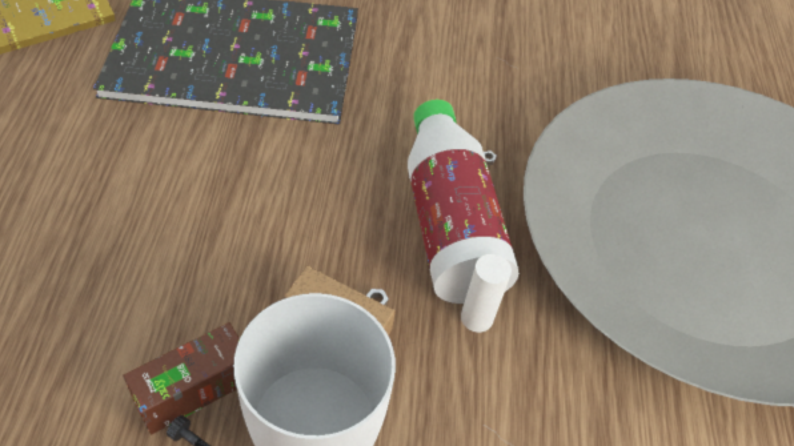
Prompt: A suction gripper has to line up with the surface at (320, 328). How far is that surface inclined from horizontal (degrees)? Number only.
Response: 88

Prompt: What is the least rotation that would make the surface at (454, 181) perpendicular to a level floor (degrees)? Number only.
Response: 78

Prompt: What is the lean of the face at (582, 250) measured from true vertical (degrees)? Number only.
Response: 66

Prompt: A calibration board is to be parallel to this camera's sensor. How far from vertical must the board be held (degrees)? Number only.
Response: 52

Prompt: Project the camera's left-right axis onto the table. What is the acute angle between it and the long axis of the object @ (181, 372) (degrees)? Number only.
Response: 34

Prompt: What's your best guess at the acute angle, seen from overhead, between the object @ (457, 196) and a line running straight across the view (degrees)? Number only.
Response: 81

